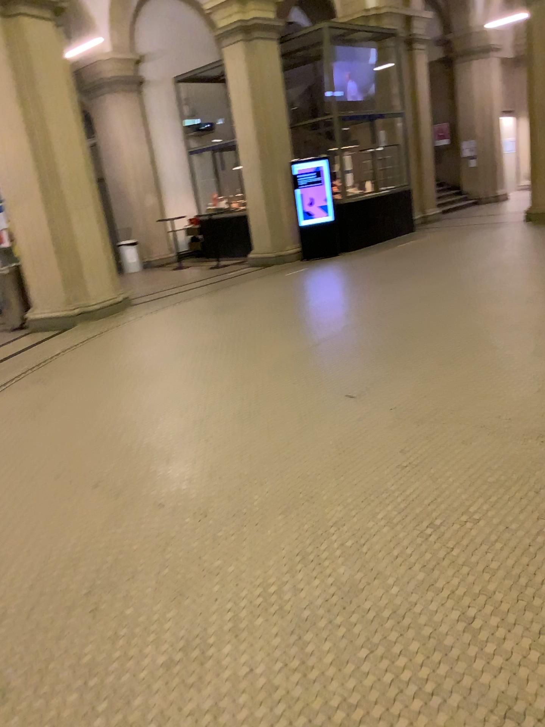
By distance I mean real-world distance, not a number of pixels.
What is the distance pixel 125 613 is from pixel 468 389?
2.57m

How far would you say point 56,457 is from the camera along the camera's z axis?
3908mm

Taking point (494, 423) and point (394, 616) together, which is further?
point (494, 423)

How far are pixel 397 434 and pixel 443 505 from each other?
81 cm

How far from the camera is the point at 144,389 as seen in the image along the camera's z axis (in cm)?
496

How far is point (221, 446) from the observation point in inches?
145

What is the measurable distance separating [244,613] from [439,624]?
69cm

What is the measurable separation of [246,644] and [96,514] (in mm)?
1356

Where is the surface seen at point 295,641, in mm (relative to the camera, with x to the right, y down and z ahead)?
(81, 960, 2020)

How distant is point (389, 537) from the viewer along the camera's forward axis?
2.52m

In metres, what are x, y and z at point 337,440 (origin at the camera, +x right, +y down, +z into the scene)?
(0.39, 0.49, 3.51)

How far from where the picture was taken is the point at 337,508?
280 cm

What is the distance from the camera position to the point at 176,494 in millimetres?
3180

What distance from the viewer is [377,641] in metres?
1.96

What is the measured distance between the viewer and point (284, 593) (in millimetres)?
2270

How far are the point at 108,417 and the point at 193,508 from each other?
5.56ft

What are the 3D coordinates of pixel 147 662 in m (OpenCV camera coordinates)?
(-0.42, 1.04, 2.04)

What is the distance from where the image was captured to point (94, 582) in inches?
99.7

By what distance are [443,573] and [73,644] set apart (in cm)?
137
